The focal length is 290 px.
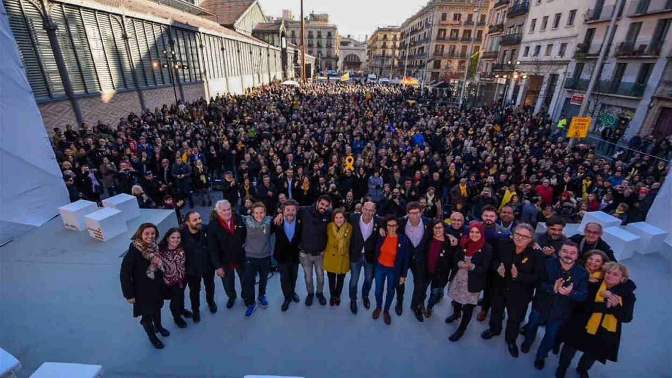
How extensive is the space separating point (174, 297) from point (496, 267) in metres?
4.07

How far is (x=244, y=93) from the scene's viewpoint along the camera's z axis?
3089 centimetres

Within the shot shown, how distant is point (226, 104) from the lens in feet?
68.2

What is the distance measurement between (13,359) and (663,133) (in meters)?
26.2

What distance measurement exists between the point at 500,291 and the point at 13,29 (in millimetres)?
16396

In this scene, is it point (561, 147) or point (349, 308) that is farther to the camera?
point (561, 147)

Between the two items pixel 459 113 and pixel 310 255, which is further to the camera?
pixel 459 113

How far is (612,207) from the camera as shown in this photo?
7.24 m

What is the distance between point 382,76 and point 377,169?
249 ft

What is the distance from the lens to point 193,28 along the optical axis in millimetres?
21422

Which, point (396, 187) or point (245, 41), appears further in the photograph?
point (245, 41)

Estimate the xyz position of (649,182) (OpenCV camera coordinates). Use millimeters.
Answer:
(8754, -182, 8227)

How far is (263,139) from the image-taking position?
11.9m

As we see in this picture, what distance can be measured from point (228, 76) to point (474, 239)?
3009 cm

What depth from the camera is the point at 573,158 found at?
404 inches

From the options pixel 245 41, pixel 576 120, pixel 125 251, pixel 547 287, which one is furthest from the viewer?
pixel 245 41

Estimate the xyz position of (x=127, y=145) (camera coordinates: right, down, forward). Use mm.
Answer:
(-6730, -1389, 9484)

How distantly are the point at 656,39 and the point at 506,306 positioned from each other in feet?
78.8

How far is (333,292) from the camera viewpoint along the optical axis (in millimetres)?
4543

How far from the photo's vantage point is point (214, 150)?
970 centimetres

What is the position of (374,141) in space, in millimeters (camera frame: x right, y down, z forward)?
(1716, -2161, 13297)

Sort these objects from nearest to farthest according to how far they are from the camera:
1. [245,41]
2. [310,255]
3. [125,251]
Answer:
[310,255] → [125,251] → [245,41]

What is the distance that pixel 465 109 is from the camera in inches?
899
